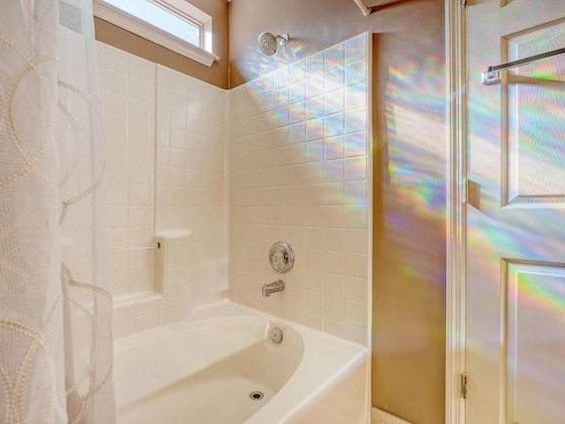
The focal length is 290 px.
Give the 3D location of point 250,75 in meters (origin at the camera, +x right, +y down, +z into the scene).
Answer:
(-0.21, -0.88, 1.85)

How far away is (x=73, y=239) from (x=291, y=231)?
1.19m

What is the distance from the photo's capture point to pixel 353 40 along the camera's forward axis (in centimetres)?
136

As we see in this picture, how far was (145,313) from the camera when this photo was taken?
4.97ft

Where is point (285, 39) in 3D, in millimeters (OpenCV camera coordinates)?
(15, -979, 1630)

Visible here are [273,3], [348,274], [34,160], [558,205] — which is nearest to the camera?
[34,160]

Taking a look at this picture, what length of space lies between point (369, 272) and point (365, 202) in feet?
1.05

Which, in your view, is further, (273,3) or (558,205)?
(273,3)

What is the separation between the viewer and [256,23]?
1814mm

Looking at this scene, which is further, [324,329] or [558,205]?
[324,329]

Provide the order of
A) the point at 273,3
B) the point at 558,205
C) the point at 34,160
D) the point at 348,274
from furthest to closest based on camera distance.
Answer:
1. the point at 273,3
2. the point at 348,274
3. the point at 558,205
4. the point at 34,160

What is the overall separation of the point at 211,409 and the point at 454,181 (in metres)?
1.50

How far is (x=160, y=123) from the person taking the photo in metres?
1.62

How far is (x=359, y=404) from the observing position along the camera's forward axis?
1.24 meters

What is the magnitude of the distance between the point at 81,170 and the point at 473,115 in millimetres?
1247

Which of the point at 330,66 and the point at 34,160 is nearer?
the point at 34,160

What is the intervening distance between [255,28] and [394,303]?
1.79 m

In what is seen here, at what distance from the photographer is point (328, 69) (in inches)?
56.9

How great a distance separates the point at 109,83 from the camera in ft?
4.65

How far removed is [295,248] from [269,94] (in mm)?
925

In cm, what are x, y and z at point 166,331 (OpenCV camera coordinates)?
(-63, 64, 153)

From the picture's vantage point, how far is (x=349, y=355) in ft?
4.12

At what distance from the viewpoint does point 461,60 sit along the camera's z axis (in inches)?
43.6
